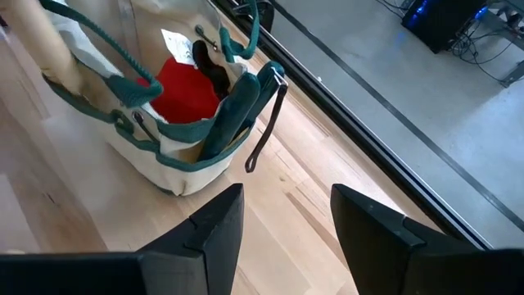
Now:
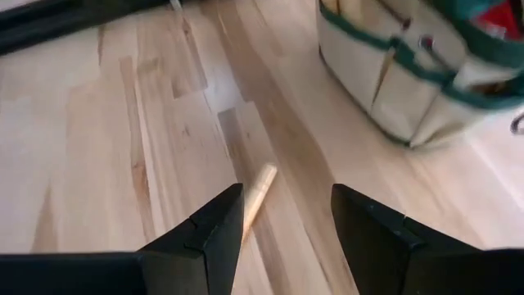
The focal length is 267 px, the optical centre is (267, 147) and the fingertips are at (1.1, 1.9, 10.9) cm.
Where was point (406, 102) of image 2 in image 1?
[147, 164]
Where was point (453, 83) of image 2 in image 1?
[160, 151]
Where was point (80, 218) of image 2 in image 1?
out of view
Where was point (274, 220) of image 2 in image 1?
out of view
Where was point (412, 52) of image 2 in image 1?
[132, 126]
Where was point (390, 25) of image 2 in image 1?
[112, 100]
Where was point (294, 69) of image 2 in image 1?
[63, 130]
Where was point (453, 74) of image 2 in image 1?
[159, 144]
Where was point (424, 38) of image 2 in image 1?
[136, 113]
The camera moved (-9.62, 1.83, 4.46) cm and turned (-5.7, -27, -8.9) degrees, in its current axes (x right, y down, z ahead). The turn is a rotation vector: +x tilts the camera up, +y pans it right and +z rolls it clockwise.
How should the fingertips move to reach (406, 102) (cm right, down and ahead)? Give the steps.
In image 1: (147, 164)
Lens distortion: small
Without the rotation = (147, 164) rotated by (5.7, 27, 8.9) degrees = (281, 129)
Shift in x = 281 - 406 = -125 px
Pixels from centre = 281 - 267 = 14 px
Depth = (focal length * move right - pixels from centre * move ahead) / shift = (267 * (-9.62) - 14 * 4.46) / (-125) = (-2568.54 - 62.44) / (-125) = -2630.98 / (-125) = 21.0 cm
Right of the camera: about 11.1 cm
Down from the camera: about -3.6 cm
From the fingertips = (right, down, depth) - fingertips = (11.1, -3.6, 21.0) - (1.1, 1.9, 10.9) = (10.0, -5.5, 10.1) cm
If I closed now, would that point be between the fingertips? no
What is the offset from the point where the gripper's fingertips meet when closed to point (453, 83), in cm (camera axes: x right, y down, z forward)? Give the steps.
In image 1: (160, 151)
Lens distortion: small
Without the rotation = (160, 151) rotated by (5.7, 27, 8.9) degrees = (293, 119)
Shift in x = 293 - 453 = -160 px
Pixels from centre = 293 - 267 = 26 px
Depth = (focal length * move right - pixels from centre * move ahead) / shift = (267 * (-9.62) - 26 * 4.46) / (-160) = (-2568.54 - 115.96) / (-160) = -2684.5 / (-160) = 16.8 cm
Right of the camera: about 11.9 cm
Down from the camera: about -4.1 cm
From the fingertips = (right, down, depth) - fingertips = (11.9, -4.1, 16.8) - (1.1, 1.9, 10.9) = (10.8, -6.0, 5.9) cm
If I closed now, would that point be between the fingertips? no
